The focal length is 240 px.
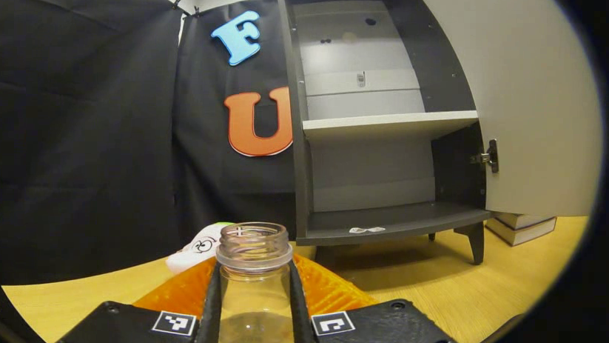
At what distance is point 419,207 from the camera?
527 millimetres

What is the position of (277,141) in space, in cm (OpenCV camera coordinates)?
(-9.4, -12.0, 83.5)

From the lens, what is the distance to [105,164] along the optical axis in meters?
0.627

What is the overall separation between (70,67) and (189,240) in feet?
3.131

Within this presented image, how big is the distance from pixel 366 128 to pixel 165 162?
808 mm

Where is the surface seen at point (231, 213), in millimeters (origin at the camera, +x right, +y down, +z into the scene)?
(-277, 190, 872)

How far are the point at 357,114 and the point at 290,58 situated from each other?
12.41 inches

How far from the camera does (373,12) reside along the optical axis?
2.046ft

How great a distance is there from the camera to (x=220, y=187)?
87.2 centimetres

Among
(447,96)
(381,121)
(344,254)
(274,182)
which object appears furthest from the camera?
(274,182)

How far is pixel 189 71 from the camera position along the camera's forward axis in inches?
35.21

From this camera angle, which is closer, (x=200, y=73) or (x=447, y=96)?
(x=447, y=96)

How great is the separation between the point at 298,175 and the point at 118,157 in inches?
28.87

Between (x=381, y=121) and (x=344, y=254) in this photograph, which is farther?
(x=344, y=254)

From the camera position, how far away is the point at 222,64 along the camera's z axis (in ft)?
3.039

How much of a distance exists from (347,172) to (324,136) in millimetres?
209

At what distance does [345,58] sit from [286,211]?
60.2cm

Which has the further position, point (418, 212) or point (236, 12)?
point (236, 12)

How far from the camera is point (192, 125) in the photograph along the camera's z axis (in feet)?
2.866

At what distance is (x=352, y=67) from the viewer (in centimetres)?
62.9

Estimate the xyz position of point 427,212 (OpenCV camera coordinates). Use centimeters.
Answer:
(26.7, 10.3, 45.7)

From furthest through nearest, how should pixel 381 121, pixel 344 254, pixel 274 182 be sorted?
pixel 274 182
pixel 344 254
pixel 381 121

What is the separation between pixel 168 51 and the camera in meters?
0.841
